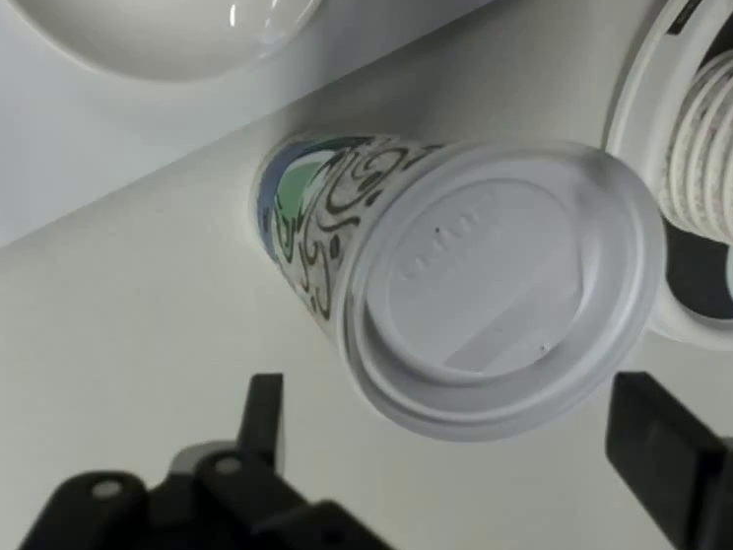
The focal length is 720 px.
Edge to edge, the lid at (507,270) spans 0.09 m.
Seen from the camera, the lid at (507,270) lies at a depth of 0.20 m.
